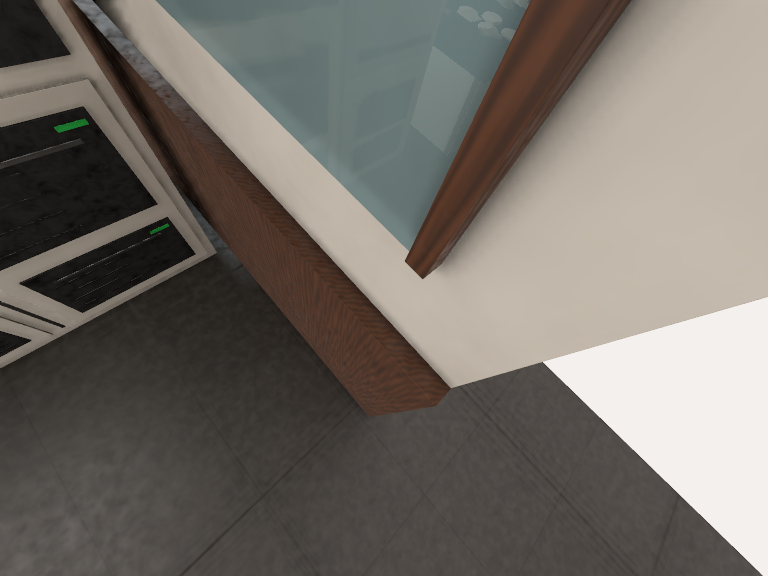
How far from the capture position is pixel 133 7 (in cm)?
79.3

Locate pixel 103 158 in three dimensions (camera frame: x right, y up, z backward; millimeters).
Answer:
(-1085, 501, -1106)

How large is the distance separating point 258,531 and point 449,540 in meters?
0.975

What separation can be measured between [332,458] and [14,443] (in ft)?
4.939

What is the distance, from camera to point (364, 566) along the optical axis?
140.3 centimetres

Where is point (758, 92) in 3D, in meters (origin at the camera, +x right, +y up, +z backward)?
(0.203, 0.106, -0.155)

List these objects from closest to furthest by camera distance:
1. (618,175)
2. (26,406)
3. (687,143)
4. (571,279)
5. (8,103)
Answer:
(687,143) < (618,175) < (571,279) < (8,103) < (26,406)

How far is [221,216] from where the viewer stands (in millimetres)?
1410

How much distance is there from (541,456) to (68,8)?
3.249 m

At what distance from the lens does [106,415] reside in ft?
4.825

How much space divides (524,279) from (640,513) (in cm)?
240.8

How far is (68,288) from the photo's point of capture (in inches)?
54.61

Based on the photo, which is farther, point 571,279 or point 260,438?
point 260,438

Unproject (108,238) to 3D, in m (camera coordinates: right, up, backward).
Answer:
(-1.304, 0.234, -1.353)

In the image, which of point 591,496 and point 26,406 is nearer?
point 26,406

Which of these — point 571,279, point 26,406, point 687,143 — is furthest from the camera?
point 26,406

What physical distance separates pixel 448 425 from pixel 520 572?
77.2 cm

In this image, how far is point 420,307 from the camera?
22.63 inches

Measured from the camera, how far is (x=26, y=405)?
143.0cm

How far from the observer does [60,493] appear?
1.318 meters

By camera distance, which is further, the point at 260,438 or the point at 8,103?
the point at 260,438

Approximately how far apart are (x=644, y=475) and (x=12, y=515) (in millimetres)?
3375

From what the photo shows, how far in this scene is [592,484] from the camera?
1.760 metres
